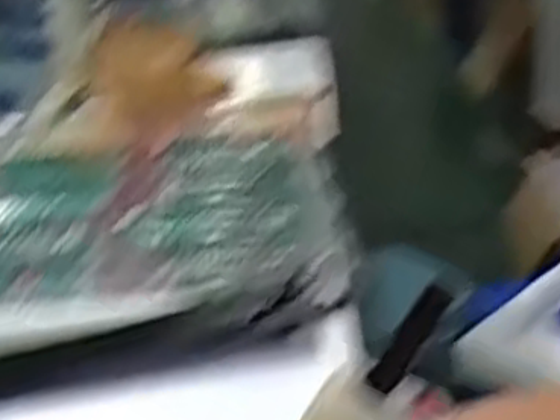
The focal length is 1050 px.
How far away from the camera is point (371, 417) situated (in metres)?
0.371

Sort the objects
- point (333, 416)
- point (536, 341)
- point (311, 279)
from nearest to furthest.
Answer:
point (333, 416) < point (311, 279) < point (536, 341)

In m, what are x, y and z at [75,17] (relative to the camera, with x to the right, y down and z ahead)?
(-0.319, -0.300, 1.646)

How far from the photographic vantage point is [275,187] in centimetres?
108.9

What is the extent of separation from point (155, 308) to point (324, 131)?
1.807ft

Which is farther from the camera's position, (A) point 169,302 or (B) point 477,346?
(B) point 477,346

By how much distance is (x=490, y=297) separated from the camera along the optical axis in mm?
1288

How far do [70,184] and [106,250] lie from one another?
28.3 centimetres

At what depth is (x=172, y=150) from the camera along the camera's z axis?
1.196 meters

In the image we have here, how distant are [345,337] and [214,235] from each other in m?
0.216

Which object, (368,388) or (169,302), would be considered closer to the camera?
(368,388)

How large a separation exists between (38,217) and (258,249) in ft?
0.761

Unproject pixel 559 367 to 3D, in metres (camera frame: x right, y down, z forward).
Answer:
(0.301, 0.170, 1.131)

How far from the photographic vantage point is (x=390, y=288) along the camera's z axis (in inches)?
59.12

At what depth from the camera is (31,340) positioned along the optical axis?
0.740 metres

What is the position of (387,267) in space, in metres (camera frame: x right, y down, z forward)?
(0.154, 0.082, 1.501)

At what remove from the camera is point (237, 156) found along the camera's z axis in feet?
3.679

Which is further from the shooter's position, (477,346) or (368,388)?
(477,346)

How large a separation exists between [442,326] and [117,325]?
707mm

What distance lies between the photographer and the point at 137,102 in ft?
4.348

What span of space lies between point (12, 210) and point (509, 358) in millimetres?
543

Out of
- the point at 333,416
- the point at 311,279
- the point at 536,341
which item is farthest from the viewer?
the point at 536,341

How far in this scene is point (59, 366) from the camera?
73.0 cm
